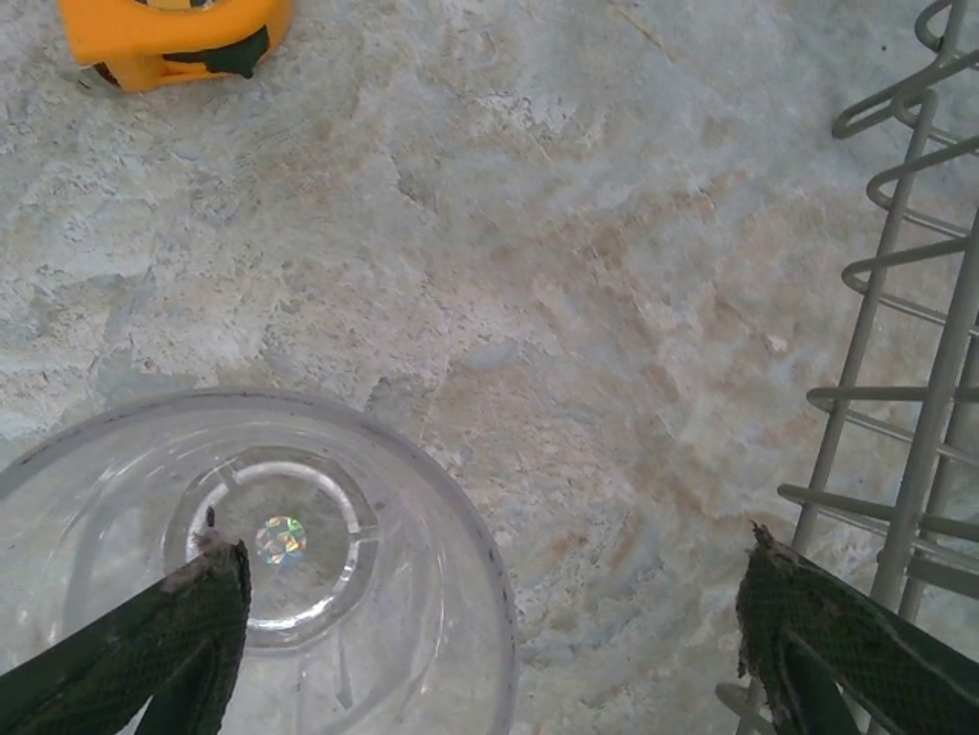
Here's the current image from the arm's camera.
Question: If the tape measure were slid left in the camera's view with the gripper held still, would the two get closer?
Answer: no

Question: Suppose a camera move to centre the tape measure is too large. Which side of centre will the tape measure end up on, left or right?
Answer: right

